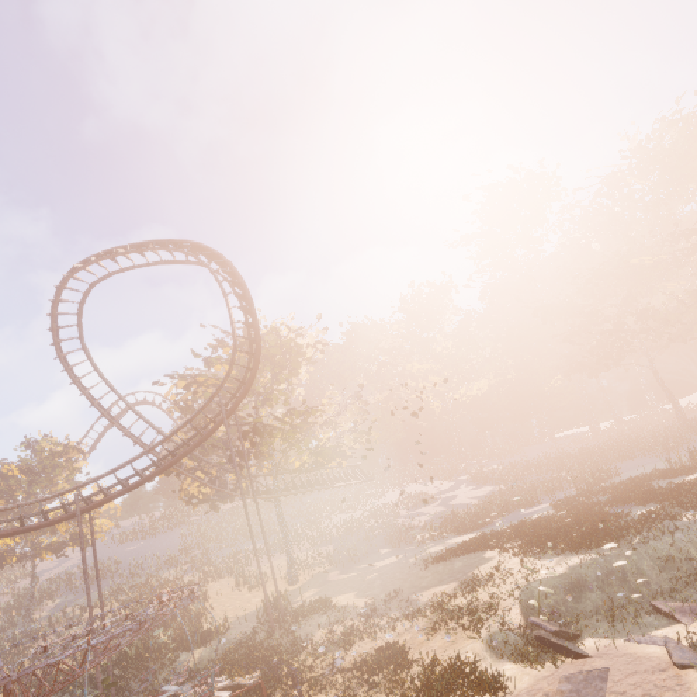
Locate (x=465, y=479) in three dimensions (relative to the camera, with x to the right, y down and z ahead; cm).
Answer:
(1408, 1585, 5260)

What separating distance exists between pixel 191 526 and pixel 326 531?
2736 centimetres

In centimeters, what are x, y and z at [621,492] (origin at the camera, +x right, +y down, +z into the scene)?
(1599, 848, 2538)

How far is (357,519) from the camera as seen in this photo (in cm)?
4451

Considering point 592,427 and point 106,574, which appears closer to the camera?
point 106,574

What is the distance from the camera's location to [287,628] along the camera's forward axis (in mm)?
20172

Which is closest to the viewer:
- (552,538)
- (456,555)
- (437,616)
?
(437,616)

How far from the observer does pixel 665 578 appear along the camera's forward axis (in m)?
12.7

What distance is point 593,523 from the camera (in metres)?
19.2

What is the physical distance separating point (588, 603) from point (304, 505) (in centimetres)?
5867

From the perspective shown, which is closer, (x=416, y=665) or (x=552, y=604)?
(x=416, y=665)

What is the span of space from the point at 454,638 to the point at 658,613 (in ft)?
18.7

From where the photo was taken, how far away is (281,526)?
1334 inches

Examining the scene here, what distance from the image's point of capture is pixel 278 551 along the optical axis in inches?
1622

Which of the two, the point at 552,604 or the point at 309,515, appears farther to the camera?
the point at 309,515

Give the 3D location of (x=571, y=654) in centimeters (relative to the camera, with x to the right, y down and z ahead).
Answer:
(540, 742, 1037)

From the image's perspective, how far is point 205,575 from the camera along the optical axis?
38.6 meters

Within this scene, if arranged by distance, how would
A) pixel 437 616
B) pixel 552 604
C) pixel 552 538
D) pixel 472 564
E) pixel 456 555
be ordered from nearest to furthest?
pixel 552 604 < pixel 437 616 < pixel 552 538 < pixel 472 564 < pixel 456 555

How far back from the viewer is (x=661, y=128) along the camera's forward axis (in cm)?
5954

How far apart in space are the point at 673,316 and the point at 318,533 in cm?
4519

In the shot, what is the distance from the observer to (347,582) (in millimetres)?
27890

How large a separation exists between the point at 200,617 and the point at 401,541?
51.3ft

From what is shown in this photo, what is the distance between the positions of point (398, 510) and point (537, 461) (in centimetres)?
1710
